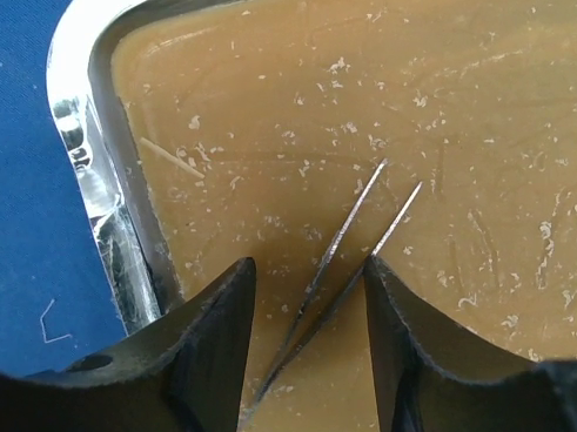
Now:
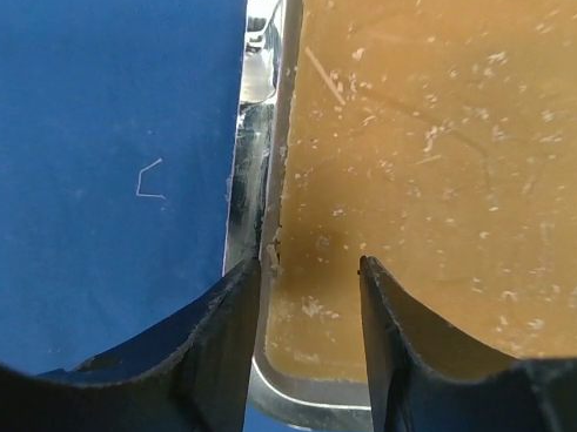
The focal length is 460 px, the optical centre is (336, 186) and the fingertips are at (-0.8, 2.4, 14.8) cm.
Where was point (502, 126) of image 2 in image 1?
[377, 132]
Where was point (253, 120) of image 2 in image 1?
[110, 233]
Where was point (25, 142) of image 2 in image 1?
out of view
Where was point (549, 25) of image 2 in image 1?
[379, 10]
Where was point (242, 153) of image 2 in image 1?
[114, 268]
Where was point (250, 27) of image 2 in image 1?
[69, 144]
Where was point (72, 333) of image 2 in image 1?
out of view
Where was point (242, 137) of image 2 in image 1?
[107, 254]
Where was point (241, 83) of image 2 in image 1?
[84, 202]
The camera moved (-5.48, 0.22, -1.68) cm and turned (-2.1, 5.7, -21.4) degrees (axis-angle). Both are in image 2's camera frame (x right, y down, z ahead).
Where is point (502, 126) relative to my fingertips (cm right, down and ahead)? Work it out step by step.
In image 1: (377, 132)
Lens distortion: small
Without the rotation = (377, 132) rotated by (2.1, -5.7, 21.4) degrees = (352, 126)
Parallax in x = 352 - 502 = -150 px
Pixels from centre = 352 - 336 = 16 px
Depth = (focal length × move right - pixels from centre × move ahead) / parallax = (460 × (-5.48) - 16 × (-1.68)) / (-150) = (-2520.8 - (-26.88)) / (-150) = -2493.92 / (-150) = 16.6 cm
Right of the camera = (x - centre x) × depth / focal length = (502 - 336) × 16.6 / 460 = 6.0 cm
Down from the camera = (y - centre y) × depth / focal length = (126 - 186) × 16.6 / 460 = -2.2 cm
From the fingertips = (right, down, depth) - fingertips = (6.0, -2.2, 16.6) - (-0.8, 2.4, 14.8) = (6.8, -4.6, 1.8) cm
Between the fingers? no
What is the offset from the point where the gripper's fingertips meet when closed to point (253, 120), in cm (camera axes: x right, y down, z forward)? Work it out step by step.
In image 1: (110, 233)
Lens distortion: small
Without the rotation = (110, 233) rotated by (2.1, -5.7, 21.4) degrees = (52, 119)
Parallax in x = 52 - 253 = -201 px
Pixels from centre = 52 - 336 = -284 px
Depth = (focal length × move right - pixels from centre × move ahead) / parallax = (460 × (-5.48) - (-284) × (-1.68)) / (-201) = (-2520.8 - 477.12) / (-201) = -2997.92 / (-201) = 14.9 cm
Right of the camera = (x - centre x) × depth / focal length = (253 - 336) × 14.9 / 460 = -2.7 cm
Down from the camera = (y - centre y) × depth / focal length = (120 - 186) × 14.9 / 460 = -2.1 cm
From the fingertips = (right, down, depth) - fingertips = (-2.7, -2.1, 14.9) - (-0.8, 2.4, 14.8) = (-1.9, -4.5, 0.1) cm
Between the fingers? no
